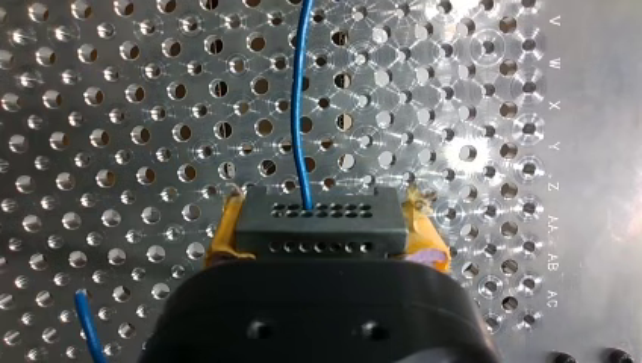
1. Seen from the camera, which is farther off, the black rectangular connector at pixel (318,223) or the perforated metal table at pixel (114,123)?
The perforated metal table
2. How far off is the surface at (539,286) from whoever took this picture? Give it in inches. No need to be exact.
About 9 in
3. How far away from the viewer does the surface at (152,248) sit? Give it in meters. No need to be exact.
About 0.23 m
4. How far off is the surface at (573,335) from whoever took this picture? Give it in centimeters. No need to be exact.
About 24 cm
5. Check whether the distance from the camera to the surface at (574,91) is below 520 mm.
Yes
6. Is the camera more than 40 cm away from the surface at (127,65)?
No
